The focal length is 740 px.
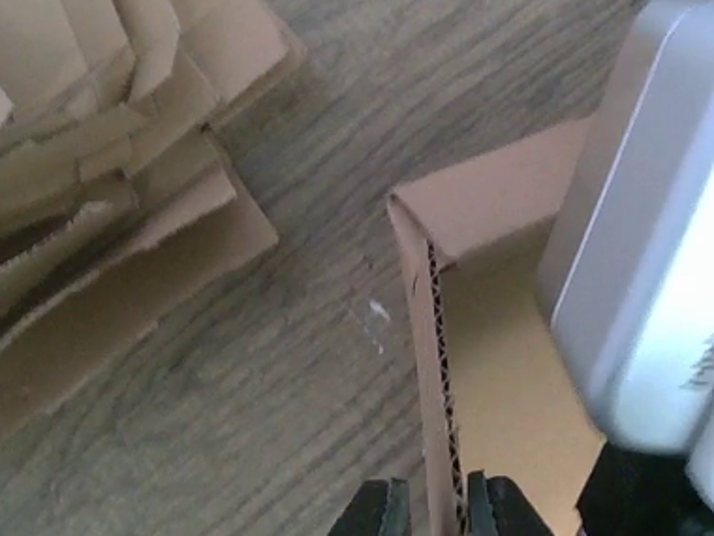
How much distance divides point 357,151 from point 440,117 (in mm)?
42

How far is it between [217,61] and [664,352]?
31.6cm

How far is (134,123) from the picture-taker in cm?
33.0

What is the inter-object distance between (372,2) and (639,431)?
331 mm

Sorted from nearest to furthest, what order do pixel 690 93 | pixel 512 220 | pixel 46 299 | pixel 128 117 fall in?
pixel 690 93
pixel 512 220
pixel 46 299
pixel 128 117

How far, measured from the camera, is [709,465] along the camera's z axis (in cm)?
6.1

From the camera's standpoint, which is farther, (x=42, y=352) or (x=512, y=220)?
(x=42, y=352)

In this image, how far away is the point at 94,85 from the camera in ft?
1.11

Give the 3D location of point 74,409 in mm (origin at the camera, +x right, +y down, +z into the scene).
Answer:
(-126, 63, 345)

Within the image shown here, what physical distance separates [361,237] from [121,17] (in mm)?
149

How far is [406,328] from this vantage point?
32.9 cm

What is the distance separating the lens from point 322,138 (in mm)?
351

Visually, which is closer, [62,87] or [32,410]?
[32,410]

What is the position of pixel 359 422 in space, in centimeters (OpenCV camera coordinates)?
(0.2, 6.7, 32.5)

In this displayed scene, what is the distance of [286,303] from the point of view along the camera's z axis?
33.9 cm

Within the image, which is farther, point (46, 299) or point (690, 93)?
point (46, 299)

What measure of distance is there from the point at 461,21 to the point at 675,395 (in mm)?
319

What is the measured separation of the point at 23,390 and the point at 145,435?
53mm

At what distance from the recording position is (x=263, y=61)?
1.098 feet

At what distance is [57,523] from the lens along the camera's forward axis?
33.6cm

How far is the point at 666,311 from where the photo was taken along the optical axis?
59mm

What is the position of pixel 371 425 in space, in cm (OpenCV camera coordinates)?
(0.7, 6.9, 32.4)

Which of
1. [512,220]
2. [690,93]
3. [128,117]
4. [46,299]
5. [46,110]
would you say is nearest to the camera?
[690,93]
